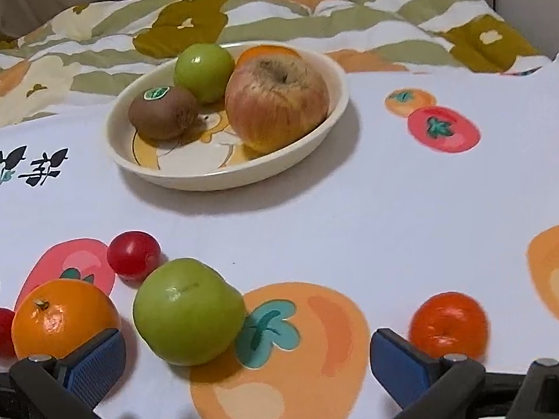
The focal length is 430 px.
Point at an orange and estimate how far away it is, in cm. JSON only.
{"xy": [61, 318], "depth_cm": 19.3}
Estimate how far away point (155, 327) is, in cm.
19.1
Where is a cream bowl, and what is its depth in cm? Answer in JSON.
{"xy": [215, 178], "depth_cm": 26.6}
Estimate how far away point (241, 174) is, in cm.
26.4
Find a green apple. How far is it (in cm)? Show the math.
Location: (186, 310)
Edges: (147, 278), (226, 349)
Size in the image = √((226 − 147)² + (349 − 278)²) = 106 px
Real size ≈ 5.1 cm
Depth = focal length × real size / size in the image = 430 × 5.1 / 106 = 20.7 cm
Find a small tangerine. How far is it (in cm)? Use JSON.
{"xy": [447, 324], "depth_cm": 17.2}
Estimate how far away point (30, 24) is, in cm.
135.6
